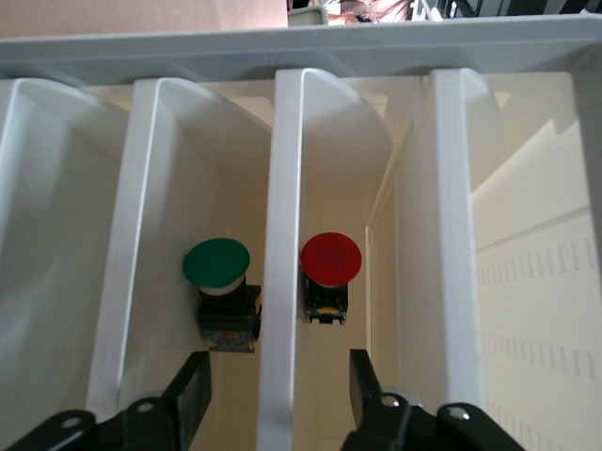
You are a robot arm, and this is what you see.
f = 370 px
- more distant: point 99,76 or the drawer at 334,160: drawer at 334,160
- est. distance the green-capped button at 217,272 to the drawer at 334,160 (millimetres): 100
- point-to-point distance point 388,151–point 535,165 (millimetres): 79
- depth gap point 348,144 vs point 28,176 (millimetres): 40
